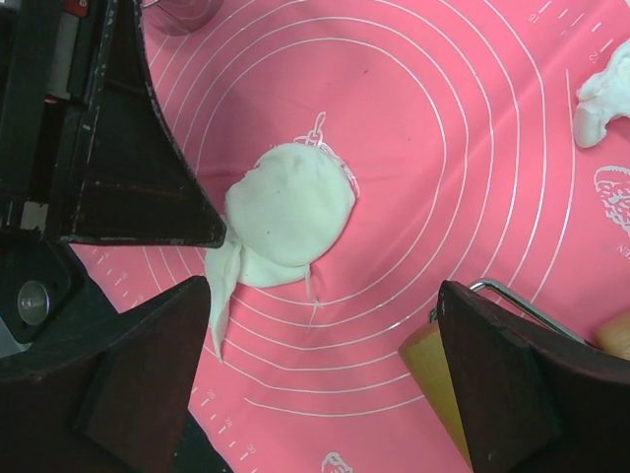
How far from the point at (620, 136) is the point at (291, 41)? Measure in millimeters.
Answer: 172
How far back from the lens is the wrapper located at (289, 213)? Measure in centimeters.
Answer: 23.1
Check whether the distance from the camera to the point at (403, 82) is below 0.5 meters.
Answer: Yep
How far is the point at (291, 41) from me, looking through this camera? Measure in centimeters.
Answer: 24.0
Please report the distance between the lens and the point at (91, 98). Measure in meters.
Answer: 0.152
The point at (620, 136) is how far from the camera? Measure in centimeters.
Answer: 18.0
